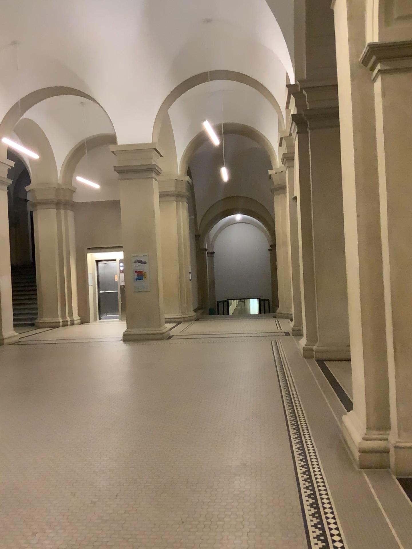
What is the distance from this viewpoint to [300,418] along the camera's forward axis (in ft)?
15.0

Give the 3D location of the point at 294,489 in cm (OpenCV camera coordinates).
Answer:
(62, 155, 319)

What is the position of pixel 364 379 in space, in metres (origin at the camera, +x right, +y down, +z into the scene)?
(1.27, 0.89, 3.63)

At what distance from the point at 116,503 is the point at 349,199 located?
9.39 ft

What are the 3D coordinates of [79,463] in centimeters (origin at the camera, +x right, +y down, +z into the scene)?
(-105, 162, 380)

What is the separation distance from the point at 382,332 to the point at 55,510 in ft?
8.87

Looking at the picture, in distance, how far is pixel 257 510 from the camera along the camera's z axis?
2947mm

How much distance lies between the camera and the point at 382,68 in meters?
3.44

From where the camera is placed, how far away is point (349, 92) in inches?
145

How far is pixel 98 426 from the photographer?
4656 millimetres

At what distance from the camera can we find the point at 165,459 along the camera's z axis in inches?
150

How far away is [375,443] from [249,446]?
1.06 m

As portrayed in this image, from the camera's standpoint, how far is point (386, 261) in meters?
3.52

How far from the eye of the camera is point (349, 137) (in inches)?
145

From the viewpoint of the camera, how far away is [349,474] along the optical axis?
11.1ft
